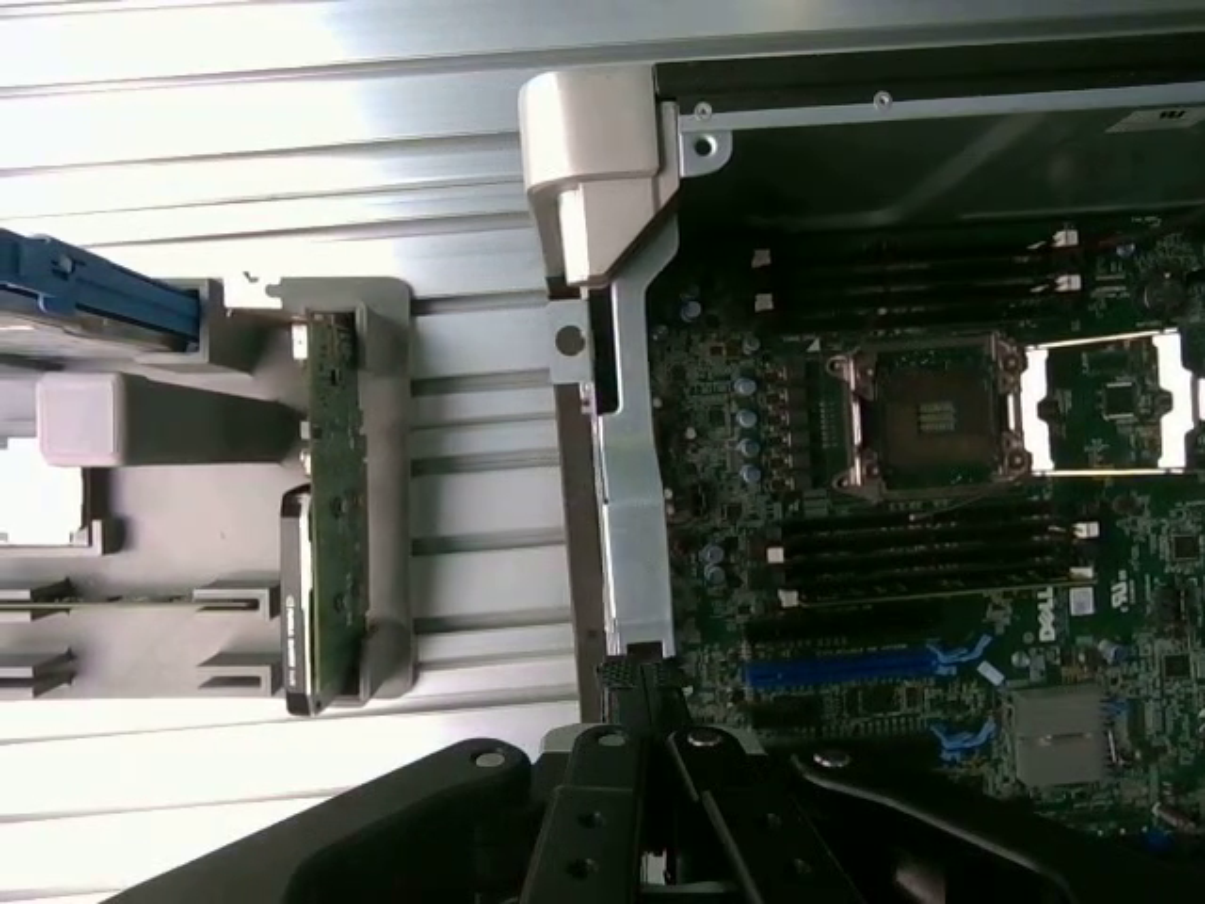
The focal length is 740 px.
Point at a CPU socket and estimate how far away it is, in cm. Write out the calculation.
Pixel: (931, 413)
Edges: (843, 423), (1020, 410)
Size in the image = √((1020 − 843)² + (423 − 410)²) = 177 px
Real size ≈ 8.4 cm
Depth = focal length × real size ÷ size in the image = 740 × 8.4 ÷ 177 = 35.1 cm
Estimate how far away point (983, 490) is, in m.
0.354
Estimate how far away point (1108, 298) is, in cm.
35.5
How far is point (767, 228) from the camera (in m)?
0.336
